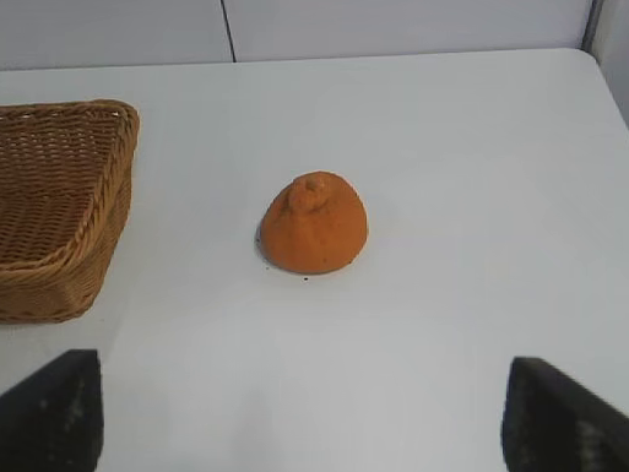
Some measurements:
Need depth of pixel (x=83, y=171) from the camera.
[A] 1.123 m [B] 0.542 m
B

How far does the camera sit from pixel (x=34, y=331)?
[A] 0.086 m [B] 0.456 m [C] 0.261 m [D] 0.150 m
B

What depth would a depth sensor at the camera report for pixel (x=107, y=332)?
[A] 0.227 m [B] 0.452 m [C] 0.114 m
B

